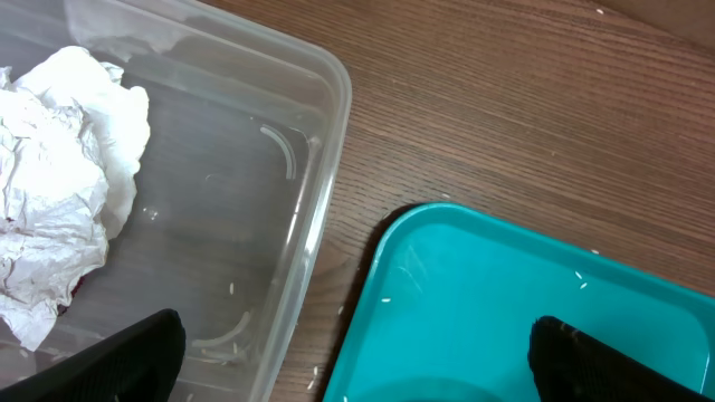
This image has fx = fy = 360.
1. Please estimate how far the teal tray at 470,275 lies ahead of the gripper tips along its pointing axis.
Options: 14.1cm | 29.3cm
14.1cm
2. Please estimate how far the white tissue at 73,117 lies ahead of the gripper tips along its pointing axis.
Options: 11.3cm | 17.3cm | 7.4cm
11.3cm
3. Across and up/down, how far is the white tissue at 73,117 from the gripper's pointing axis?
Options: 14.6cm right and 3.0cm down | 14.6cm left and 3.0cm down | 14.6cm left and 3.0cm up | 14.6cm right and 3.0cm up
14.6cm left and 3.0cm up
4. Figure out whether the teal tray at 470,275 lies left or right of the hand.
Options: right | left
right
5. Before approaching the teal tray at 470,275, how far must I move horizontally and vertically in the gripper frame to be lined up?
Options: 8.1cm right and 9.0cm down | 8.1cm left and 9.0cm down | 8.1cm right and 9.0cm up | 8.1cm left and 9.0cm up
8.1cm right and 9.0cm down
